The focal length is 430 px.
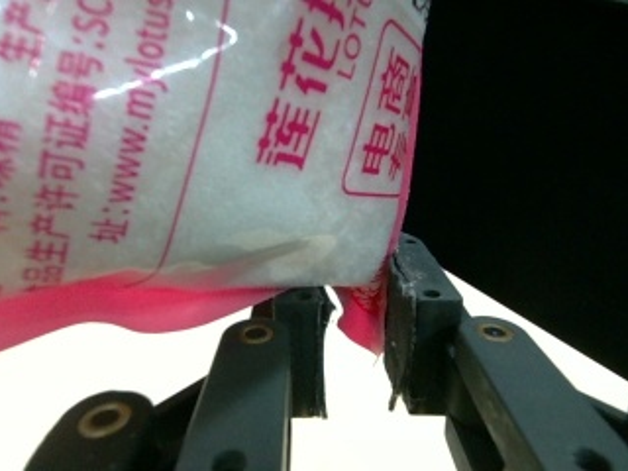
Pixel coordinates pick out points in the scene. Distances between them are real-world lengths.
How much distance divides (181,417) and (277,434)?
20mm

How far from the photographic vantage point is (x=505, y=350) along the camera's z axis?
0.07 m

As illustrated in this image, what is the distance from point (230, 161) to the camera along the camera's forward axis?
0.06 m

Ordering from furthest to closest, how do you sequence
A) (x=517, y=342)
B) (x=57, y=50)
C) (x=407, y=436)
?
(x=407, y=436) → (x=517, y=342) → (x=57, y=50)

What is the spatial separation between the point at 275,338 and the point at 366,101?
4.0 centimetres

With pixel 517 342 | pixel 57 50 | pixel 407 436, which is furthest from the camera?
pixel 407 436

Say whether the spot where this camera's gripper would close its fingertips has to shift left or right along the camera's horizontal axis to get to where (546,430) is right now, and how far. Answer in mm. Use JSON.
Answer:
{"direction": "right", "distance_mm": 18}

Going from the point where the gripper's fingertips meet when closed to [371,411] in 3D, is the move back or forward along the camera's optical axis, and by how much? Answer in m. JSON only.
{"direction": "forward", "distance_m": 0.082}

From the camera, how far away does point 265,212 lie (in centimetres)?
6.4

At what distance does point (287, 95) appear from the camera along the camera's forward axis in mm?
58

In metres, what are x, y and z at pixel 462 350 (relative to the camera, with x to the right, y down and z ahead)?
(0.024, 0.019, 0.069)

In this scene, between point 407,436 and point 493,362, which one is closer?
point 493,362

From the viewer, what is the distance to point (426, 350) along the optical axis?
0.07 meters

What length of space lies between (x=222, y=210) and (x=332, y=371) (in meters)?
0.17

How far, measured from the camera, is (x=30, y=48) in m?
0.04

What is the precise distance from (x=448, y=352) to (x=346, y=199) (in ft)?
0.11

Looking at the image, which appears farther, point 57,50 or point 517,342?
point 517,342

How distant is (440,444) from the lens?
191 millimetres

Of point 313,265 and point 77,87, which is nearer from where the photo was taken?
point 77,87

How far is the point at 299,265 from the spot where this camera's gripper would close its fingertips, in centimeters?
4.2

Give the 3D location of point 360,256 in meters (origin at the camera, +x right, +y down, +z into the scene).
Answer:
(0.009, 0.004, 0.079)

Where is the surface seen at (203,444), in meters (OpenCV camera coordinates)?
(-0.012, 0.024, 0.048)

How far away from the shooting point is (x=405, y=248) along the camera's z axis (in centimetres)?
9.4

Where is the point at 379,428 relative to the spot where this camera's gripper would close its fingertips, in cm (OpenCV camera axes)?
(2.0, 7.8, 7.5)

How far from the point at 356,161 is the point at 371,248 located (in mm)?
19

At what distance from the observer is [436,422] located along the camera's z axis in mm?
203

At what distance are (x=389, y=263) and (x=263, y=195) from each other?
34mm
